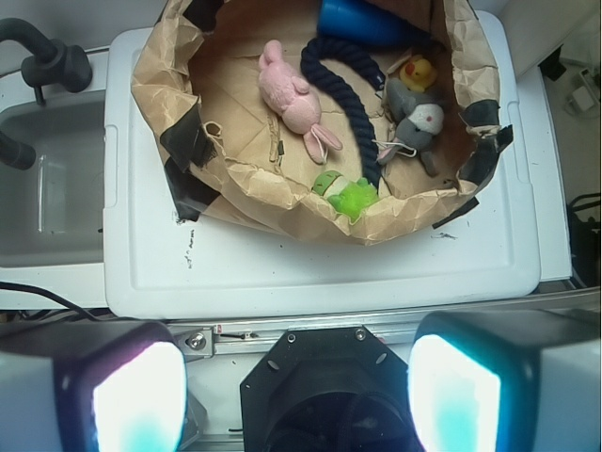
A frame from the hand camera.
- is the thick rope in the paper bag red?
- No, it's dark navy blue.
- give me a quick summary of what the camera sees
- An open brown paper bag with soft toys, a rope and a blue object inside sits on a white plastic surface beside a grey sink, with the gripper at the bottom of the view.
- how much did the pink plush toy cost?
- Can't tell the price of the pink plush from a photo.
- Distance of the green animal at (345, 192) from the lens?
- Roughly 25.8 cm from the viewpoint.
